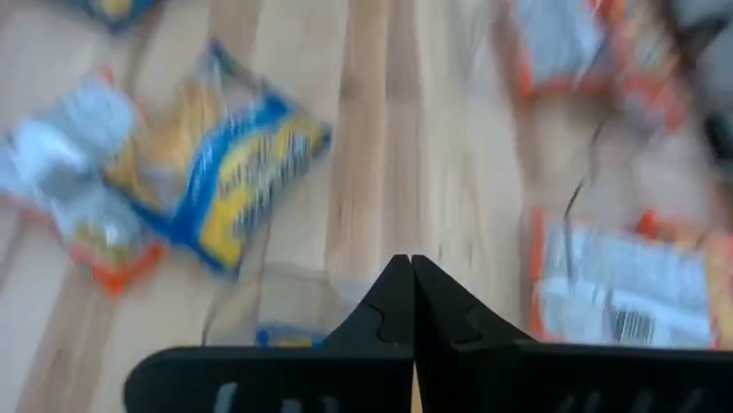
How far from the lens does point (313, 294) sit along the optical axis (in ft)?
0.953

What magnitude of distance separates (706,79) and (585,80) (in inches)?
6.93

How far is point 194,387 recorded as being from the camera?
0.113 feet

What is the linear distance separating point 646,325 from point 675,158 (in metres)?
0.242

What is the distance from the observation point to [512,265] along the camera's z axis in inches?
12.79

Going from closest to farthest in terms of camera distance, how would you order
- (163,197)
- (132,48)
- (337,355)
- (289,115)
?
(337,355) → (163,197) → (289,115) → (132,48)

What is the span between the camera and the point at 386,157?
355 millimetres

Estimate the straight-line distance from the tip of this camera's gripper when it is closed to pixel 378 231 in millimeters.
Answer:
212

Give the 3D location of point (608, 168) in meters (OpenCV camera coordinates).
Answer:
(0.248, -0.043, 0.386)

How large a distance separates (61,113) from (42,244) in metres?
0.101

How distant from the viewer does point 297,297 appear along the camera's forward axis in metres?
0.288

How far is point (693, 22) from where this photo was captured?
0.464 m

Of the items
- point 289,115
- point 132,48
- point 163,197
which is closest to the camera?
point 163,197

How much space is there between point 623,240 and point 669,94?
0.609 feet

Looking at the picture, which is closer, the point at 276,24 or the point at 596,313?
the point at 596,313

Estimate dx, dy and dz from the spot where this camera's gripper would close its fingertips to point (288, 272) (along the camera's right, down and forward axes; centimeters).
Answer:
(-7.8, 3.2, 18.8)

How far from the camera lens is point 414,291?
3.24 inches

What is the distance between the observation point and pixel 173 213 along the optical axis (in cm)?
25.0

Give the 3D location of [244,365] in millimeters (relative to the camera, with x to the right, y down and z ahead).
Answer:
(-12, 14, 34)

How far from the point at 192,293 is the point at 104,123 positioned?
0.143 m

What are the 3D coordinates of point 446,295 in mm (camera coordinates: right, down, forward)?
(16, 18, 78)

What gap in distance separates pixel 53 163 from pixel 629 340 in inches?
16.57

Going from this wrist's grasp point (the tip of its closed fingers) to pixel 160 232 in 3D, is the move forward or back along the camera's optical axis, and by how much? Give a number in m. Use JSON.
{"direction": "forward", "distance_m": 0.134}

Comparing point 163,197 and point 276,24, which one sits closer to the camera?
point 163,197

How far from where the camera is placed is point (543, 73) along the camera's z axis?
14.76 inches

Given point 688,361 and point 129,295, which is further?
point 129,295

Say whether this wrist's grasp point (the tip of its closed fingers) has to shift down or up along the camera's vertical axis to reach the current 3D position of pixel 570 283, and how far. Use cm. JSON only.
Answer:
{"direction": "down", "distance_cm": 3.6}
